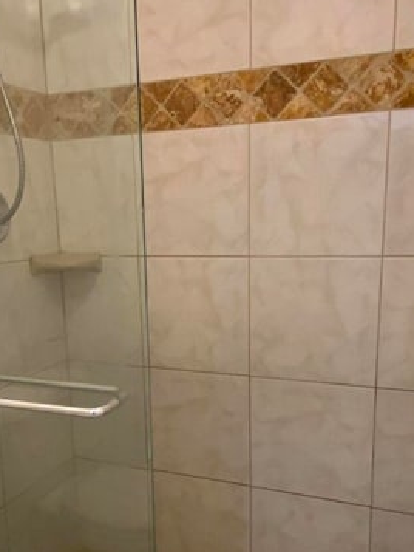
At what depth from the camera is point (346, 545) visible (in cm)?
179

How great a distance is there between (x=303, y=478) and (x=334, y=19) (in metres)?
1.37

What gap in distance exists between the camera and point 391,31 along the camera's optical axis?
161cm

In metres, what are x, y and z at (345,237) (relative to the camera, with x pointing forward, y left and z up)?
(1.70, -0.40, 0.10)

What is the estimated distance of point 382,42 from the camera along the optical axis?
1620 mm

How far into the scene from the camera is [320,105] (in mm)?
1686

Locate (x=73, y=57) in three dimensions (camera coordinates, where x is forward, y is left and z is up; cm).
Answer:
(126, 29, 46)

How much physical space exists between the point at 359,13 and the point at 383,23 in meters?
0.07

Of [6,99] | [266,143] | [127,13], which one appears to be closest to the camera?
[127,13]

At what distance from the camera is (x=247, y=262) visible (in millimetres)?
1811

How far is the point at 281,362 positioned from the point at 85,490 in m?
0.76

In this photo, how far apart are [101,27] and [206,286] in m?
0.89

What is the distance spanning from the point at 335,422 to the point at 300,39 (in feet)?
3.72

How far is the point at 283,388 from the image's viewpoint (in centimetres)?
182

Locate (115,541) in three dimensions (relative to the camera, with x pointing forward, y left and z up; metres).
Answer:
(1.30, 0.22, -0.65)

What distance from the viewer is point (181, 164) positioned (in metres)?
1.85

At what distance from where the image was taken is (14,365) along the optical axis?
1383mm

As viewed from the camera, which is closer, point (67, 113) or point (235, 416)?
point (67, 113)

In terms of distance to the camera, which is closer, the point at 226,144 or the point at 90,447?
the point at 90,447

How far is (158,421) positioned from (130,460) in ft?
2.49

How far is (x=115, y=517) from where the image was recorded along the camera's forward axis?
50.9 inches

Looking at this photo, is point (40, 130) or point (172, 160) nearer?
point (40, 130)

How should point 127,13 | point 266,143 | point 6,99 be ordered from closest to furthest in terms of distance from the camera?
point 127,13 < point 6,99 < point 266,143
